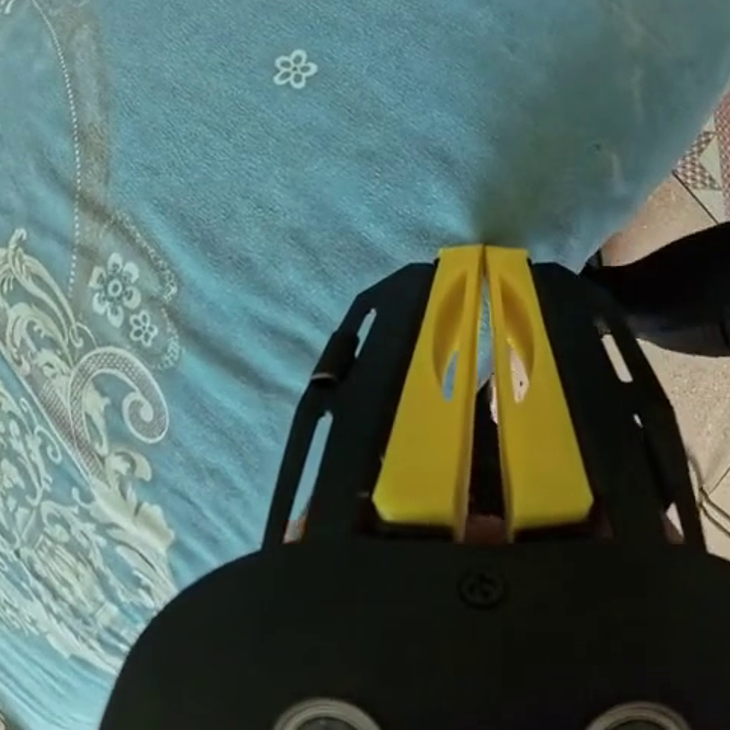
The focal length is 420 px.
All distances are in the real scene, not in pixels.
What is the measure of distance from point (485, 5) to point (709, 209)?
84.4 cm

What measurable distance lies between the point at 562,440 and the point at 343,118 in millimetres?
194

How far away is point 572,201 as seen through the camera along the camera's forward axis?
0.622 ft

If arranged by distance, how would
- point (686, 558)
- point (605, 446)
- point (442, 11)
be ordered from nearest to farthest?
point (686, 558), point (605, 446), point (442, 11)

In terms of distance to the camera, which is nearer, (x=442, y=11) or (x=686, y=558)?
(x=686, y=558)

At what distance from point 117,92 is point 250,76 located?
9.6 cm

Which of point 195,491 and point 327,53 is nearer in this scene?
point 327,53

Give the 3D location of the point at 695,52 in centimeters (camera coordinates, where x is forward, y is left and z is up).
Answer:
(15.5, -19.6, 18.7)

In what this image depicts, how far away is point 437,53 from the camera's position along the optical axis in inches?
7.16

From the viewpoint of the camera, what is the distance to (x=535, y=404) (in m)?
0.077

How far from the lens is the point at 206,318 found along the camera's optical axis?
0.736 feet

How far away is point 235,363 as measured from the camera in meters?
0.227

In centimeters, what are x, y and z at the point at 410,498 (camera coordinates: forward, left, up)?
(7.1, -0.7, -2.2)

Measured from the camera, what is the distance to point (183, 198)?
8.51 inches

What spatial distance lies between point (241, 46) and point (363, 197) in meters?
0.122

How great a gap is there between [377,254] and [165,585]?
261 millimetres

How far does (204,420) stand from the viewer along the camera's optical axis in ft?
0.774

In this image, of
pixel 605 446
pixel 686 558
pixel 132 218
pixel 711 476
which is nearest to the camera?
pixel 686 558

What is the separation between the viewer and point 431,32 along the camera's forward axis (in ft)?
0.592

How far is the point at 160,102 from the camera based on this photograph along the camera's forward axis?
0.211 meters

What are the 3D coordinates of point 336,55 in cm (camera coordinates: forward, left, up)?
(19.2, 2.5, 16.3)

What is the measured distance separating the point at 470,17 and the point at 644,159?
0.131 meters

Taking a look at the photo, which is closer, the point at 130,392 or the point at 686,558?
the point at 686,558
